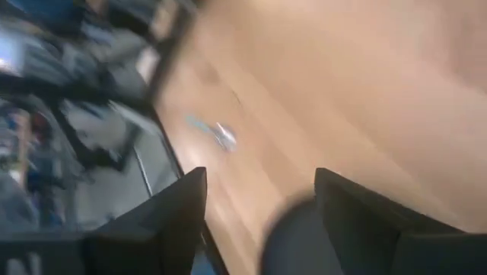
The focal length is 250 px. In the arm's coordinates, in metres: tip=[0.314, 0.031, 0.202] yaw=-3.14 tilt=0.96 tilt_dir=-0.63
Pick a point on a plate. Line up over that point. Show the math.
Plate: at (296, 233)
Where the gripper would land: (410, 177)
Offset right in the image ≈ -0.137 m
Offset up in the image ≈ -0.077 m
Image right, in the arm's axes = (cos(yaw), sin(yaw)) = (cos(-3.14), sin(-3.14)) = (-1.000, -0.002)
Image up, in the arm's axes = (-sin(yaw), cos(yaw)) = (0.002, -1.000)
Move = offset right × image right + offset up × image up = -0.137 × (-1.000, -0.002) + (-0.077) × (0.002, -1.000) = (0.137, 0.077) m
Target = tip + move = (0.314, 0.031) + (0.137, 0.077) = (0.451, 0.108) m
Distance to move = √(0.137² + 0.077²) = 0.157 m
Lined up already (within 0.02 m)? 0.157 ≥ 0.02, so no
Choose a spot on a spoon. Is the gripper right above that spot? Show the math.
Spoon: at (221, 134)
Where the gripper would land: (410, 177)
Offset right in the image ≈ -0.298 m
Offset up in the image ≈ 0.076 m
Image right, in the arm's axes = (cos(yaw), sin(yaw)) = (cos(-3.14), sin(-3.14)) = (-1.000, -0.002)
Image up, in the arm's axes = (-sin(yaw), cos(yaw)) = (0.002, -1.000)
Move = offset right × image right + offset up × image up = -0.298 × (-1.000, -0.002) + 0.076 × (0.002, -1.000) = (0.298, -0.075) m
Target = tip + move = (0.314, 0.031) + (0.298, -0.075) = (0.612, -0.044) m
Distance to move = √(0.298² + (-0.075)²) = 0.307 m
Lined up (within 0.02 m)? 0.307 ≥ 0.02, so no
